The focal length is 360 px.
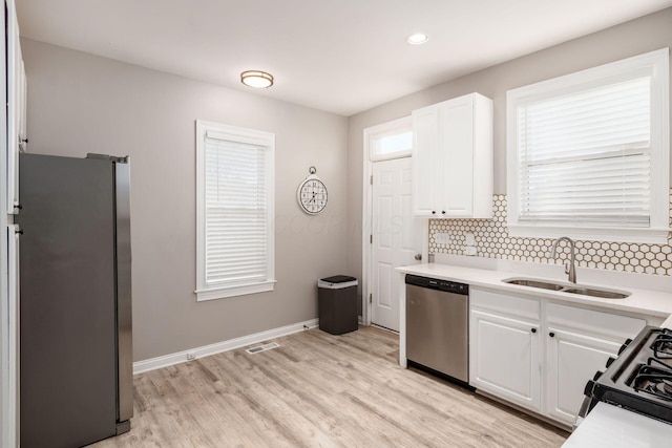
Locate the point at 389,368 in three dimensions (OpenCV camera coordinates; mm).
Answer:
(483, 1320, 3246)

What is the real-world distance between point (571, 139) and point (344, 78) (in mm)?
2051

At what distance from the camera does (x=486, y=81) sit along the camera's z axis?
129 inches

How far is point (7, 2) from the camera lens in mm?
1527

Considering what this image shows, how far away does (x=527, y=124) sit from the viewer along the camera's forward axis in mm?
3016

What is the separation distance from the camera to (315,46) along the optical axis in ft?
9.44

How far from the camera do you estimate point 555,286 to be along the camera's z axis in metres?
2.74

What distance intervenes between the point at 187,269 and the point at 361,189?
90.5 inches

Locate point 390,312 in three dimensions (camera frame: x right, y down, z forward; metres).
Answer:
(0.66, 1.07, 4.32)

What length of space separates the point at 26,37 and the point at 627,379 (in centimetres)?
398

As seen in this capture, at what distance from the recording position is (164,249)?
3.31 meters

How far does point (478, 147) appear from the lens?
3.08 m

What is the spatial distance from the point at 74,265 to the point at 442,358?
2.72 metres

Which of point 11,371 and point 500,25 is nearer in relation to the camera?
point 11,371

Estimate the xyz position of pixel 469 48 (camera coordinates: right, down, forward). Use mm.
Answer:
(1090, -1428, 2902)

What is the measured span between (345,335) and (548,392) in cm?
226

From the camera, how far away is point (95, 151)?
2.96 meters

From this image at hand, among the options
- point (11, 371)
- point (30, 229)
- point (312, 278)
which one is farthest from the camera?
point (312, 278)

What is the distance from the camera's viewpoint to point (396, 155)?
13.8ft

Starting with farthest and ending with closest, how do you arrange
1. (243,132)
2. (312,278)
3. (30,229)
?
1. (312,278)
2. (243,132)
3. (30,229)

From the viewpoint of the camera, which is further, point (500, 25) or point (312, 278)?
point (312, 278)

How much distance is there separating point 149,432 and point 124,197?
1.53 m

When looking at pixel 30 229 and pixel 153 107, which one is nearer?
pixel 30 229
